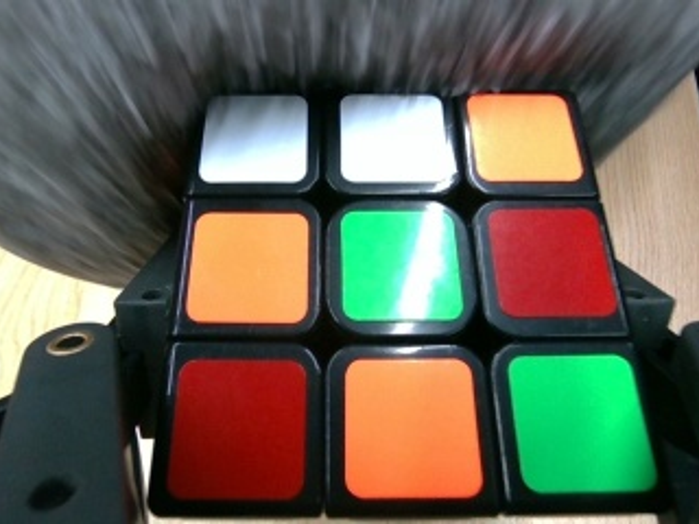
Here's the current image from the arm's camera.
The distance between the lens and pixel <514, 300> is 0.07 m.
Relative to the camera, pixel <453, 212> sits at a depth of 0.07 m.
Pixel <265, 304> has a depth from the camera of 0.07 m.
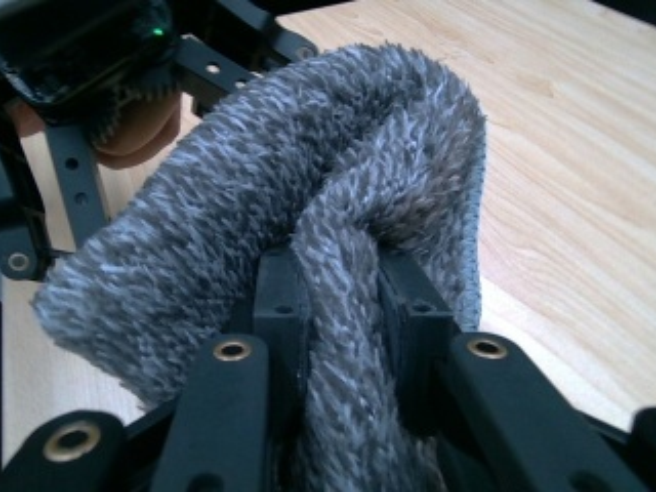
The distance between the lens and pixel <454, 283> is 0.10 m.
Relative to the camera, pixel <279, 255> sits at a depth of 0.09 m.
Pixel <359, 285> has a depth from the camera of 0.08 m.
